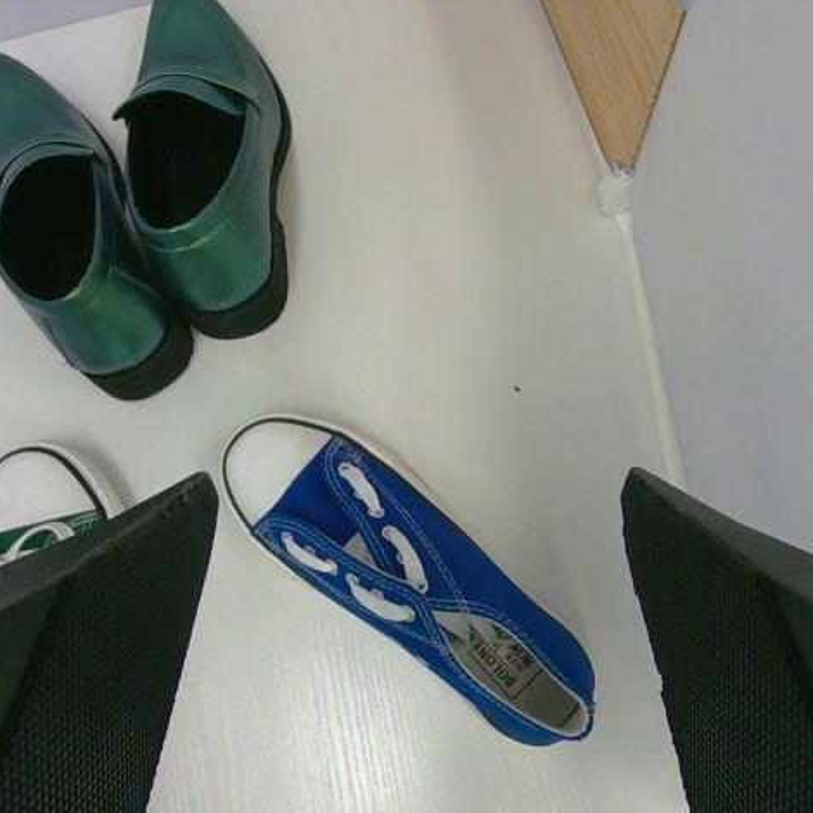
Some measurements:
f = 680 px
[request] What's your best estimate of how long the shoe at pixel 348,519 is? Reply in plain English.
[reply] The longest visible dimension of the shoe at pixel 348,519 is 9.5 in.
[request] Looking at the shoe at pixel 348,519, how wide is it? Reply in plain English.
[reply] The width of the shoe at pixel 348,519 is 2.8 in.
[request] I'd like to know the distance between the green white-toed sneaker at pixel 44,493 and the shoe at pixel 348,519. Reply in plain English.
[reply] Straight-line distance, the green white-toed sneaker at pixel 44,493 to the shoe at pixel 348,519: 7.2 in.
[request] Tell me the distance between the camera and the green white-toed sneaker at pixel 44,493. Reply in plain English.
[reply] Seen from the camera, the green white-toed sneaker at pixel 44,493 lies at a depth of 15.5 in.
